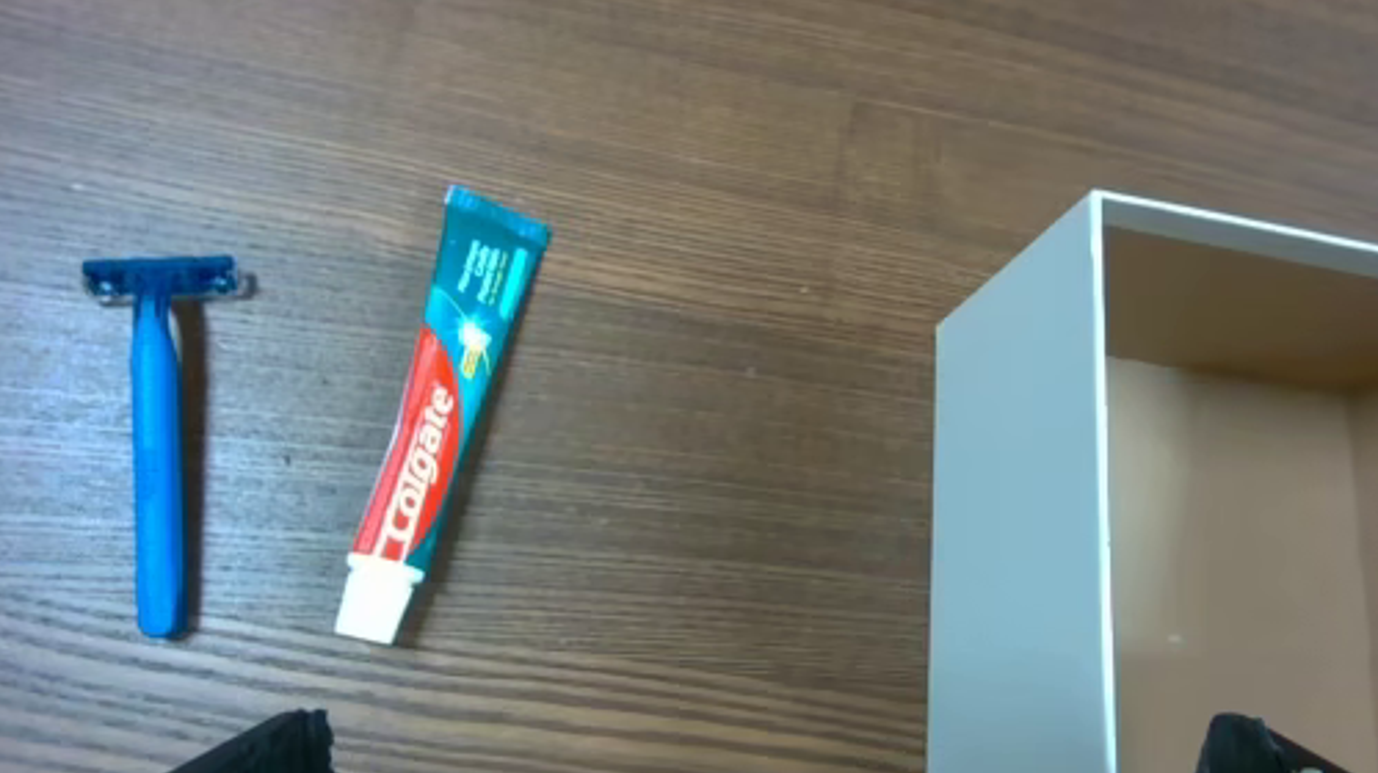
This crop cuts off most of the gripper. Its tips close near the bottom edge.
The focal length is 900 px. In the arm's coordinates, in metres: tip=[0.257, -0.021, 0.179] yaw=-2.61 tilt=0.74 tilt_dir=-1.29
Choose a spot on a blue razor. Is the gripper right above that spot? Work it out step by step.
Blue razor: pixel (189, 277)
Going straight down, the gripper lands at: (629, 702)
Offset right in the image ≈ -0.139 m
Offset up in the image ≈ 0.124 m
Image right, in the arm's axes = (cos(yaw), sin(yaw)) = (cos(-2.61), sin(-2.61)) = (-0.862, -0.507)
Image up, in the arm's axes = (-sin(yaw), cos(yaw)) = (0.507, -0.862)
Move = offset right · image right + offset up · image up = -0.139 · (-0.862, -0.507) + 0.124 · (0.507, -0.862) = (0.183, -0.036) m
New position = tip + move = (0.257, -0.021) + (0.183, -0.036) = (0.440, -0.057) m
Length of the move = √(0.183² + (-0.036)²) = 0.187 m
Lined up (within 0.02 m)? 0.187 ≥ 0.02, so no
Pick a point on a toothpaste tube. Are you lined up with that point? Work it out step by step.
Toothpaste tube: pixel (495, 241)
Going straight down, the gripper lands at: (629, 702)
Offset right in the image ≈ -0.051 m
Offset up in the image ≈ 0.145 m
Image right, in the arm's axes = (cos(yaw), sin(yaw)) = (cos(-2.61), sin(-2.61)) = (-0.862, -0.507)
Image up, in the arm's axes = (-sin(yaw), cos(yaw)) = (0.507, -0.862)
Move = offset right · image right + offset up · image up = -0.051 · (-0.862, -0.507) + 0.145 · (0.507, -0.862) = (0.117, -0.099) m
New position = tip + move = (0.257, -0.021) + (0.117, -0.099) = (0.374, -0.120) m
Length of the move = √(0.117² + (-0.099)²) = 0.153 m
Lined up (within 0.02 m)? 0.153 ≥ 0.02, so no
